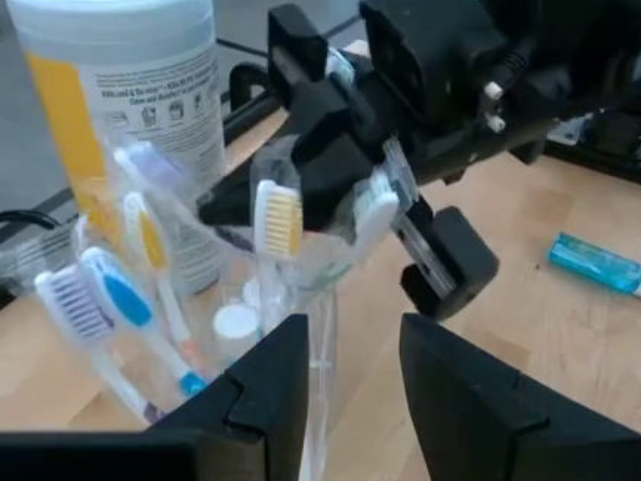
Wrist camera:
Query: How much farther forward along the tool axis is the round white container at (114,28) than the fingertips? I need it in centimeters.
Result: 15.3 cm.
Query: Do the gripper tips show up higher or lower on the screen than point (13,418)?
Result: Higher.
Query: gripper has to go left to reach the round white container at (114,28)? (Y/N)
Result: Y.
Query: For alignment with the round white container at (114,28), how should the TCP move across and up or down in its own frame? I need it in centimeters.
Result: Left 10.3 cm / up 7.5 cm.
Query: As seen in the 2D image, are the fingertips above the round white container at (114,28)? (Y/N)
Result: N.
